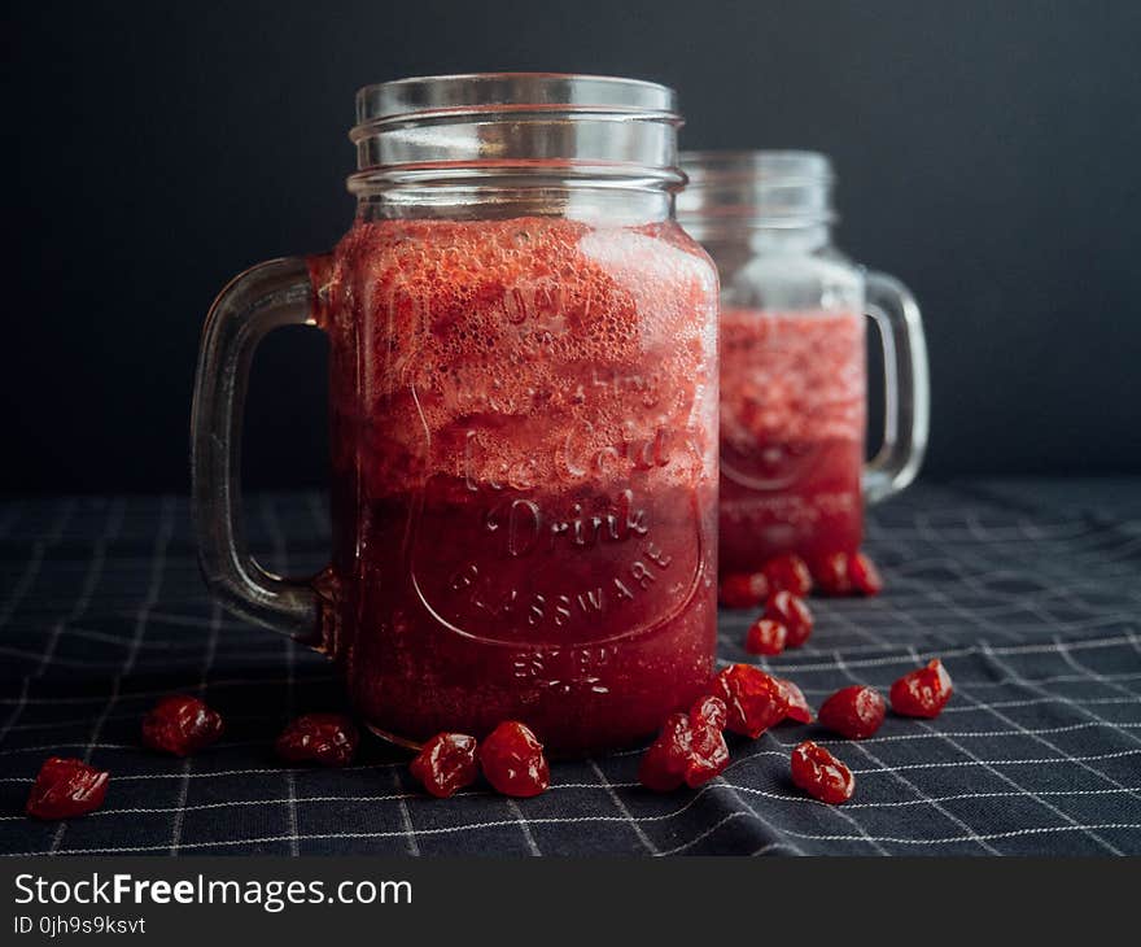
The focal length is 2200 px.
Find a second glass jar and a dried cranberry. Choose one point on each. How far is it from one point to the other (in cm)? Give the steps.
Second glass jar: at (799, 358), depth ≈ 62.5 cm
Dried cranberry: at (707, 741), depth ≈ 45.4 cm
Difference in the image plane ≈ 9.5 cm
Depth difference = 62.5 − 45.4 = 17.1 cm
Distance = √(difference in the image plane² + depth difference²) = √(9.5² + 17.1²) = 19.6 cm
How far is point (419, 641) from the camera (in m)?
0.456
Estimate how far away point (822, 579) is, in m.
0.629
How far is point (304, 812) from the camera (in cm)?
43.9
